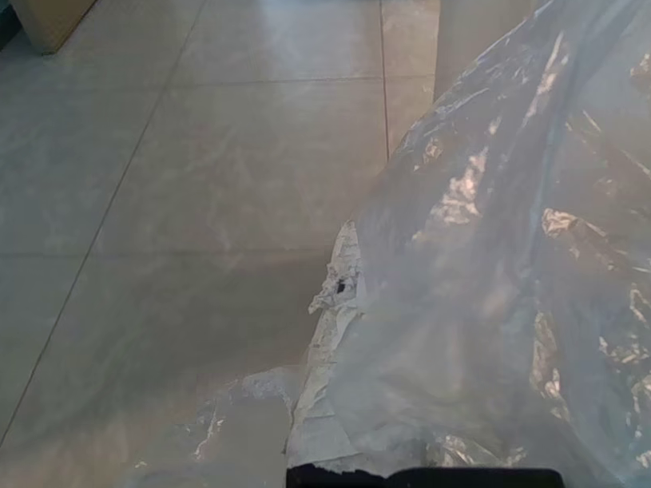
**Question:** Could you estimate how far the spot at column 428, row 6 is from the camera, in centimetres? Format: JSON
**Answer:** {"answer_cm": 167.6}

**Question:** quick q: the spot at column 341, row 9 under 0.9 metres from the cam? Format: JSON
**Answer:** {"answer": false}

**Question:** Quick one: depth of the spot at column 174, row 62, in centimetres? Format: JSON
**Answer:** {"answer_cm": 155.6}

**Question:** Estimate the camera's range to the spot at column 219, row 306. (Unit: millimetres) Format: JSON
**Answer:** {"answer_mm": 941}

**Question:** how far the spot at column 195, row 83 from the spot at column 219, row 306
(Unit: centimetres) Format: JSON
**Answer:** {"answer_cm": 78.9}

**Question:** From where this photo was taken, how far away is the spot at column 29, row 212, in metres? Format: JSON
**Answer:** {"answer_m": 1.159}

